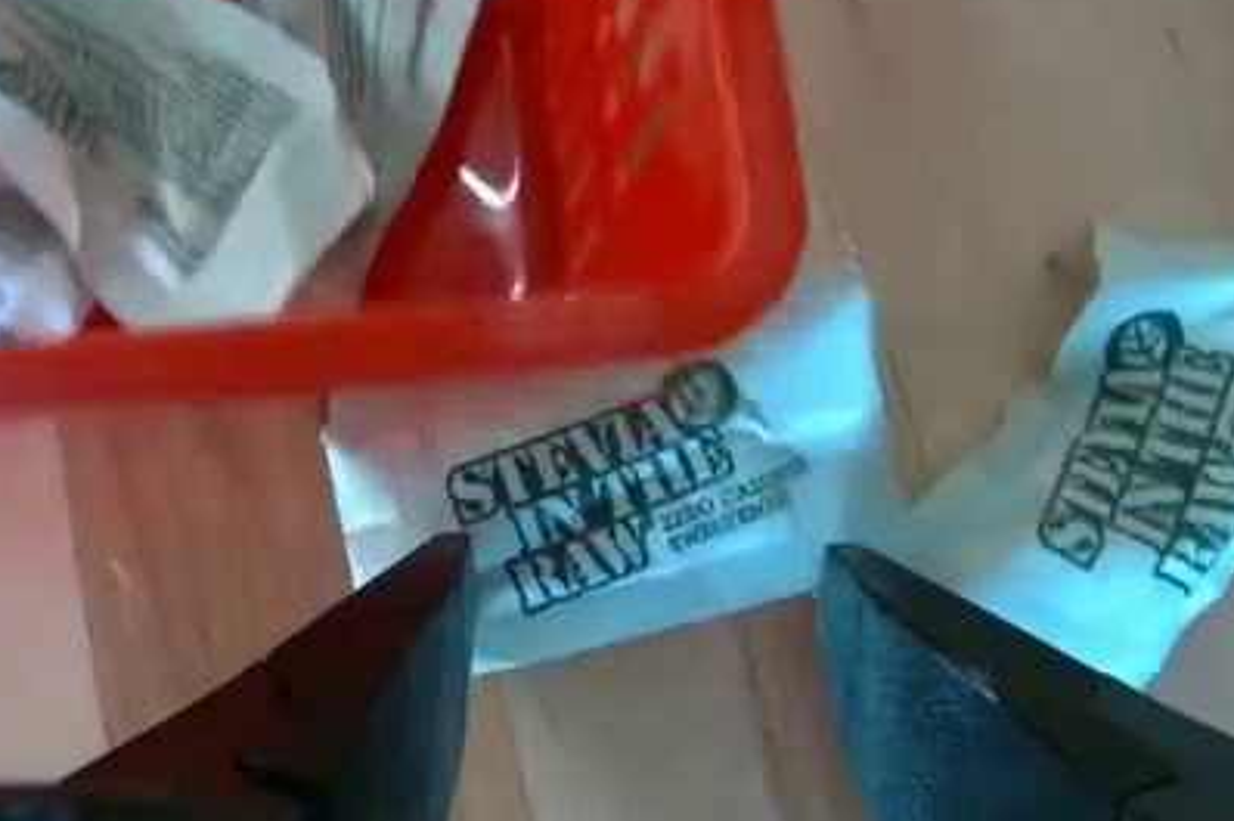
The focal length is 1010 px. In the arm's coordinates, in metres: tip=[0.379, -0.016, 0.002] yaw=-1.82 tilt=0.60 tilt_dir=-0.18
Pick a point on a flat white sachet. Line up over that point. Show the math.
Flat white sachet: at (612, 478)
Going straight down, the gripper lands at: (664, 597)
Gap right in the image: about -0.005 m
Gap up in the image: about 0.013 m
Image right, in the arm's axes = (cos(yaw), sin(yaw)) = (cos(-1.82), sin(-1.82)) = (-0.247, -0.969)
Image up, in the arm's axes = (-sin(yaw), cos(yaw)) = (0.969, -0.247)
Move = gap right * image right + gap up * image up = -0.005 * (-0.247, -0.969) + 0.013 * (0.969, -0.247) = (0.014, 0.002) m
Target = tip + move = (0.379, -0.016) + (0.014, 0.002) = (0.393, -0.014) m
Distance to move = sqrt(0.014^2 + 0.002^2) = 0.014 m
Lined up before moving (within 0.02 m)? 0.014 < 0.02, so yes
